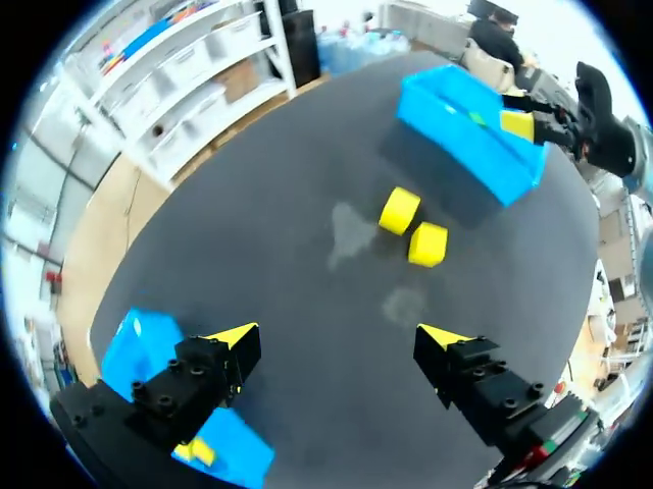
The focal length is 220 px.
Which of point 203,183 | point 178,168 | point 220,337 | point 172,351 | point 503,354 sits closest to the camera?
point 220,337

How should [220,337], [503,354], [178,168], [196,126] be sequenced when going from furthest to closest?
[178,168] → [196,126] → [503,354] → [220,337]

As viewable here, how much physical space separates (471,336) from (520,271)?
4.76 inches

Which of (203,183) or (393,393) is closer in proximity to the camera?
(393,393)

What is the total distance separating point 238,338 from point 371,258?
16.7 cm

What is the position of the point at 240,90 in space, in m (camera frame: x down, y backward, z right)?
(-1.095, -1.064, -0.660)

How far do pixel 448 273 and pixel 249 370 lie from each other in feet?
0.71

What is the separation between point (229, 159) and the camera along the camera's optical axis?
27.6cm

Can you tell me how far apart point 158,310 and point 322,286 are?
0.24 m

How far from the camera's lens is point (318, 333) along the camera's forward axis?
0.679ft

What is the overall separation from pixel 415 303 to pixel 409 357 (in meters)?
0.06

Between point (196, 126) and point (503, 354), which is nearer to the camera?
point (503, 354)

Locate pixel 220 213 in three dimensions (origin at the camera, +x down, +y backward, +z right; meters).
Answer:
(-0.047, -0.250, -0.151)

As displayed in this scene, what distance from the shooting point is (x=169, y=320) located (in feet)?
0.65

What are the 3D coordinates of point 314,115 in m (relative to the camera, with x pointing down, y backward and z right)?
(-0.214, -0.295, -0.035)

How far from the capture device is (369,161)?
0.26 m

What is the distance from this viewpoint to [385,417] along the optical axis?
17.5 centimetres

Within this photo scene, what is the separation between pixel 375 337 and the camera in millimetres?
204

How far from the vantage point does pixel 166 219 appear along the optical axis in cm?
25.2

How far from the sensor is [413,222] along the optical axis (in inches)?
9.36

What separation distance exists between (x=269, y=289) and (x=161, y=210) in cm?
23.8

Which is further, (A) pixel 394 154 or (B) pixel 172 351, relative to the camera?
(A) pixel 394 154

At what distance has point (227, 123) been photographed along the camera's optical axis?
1.08m
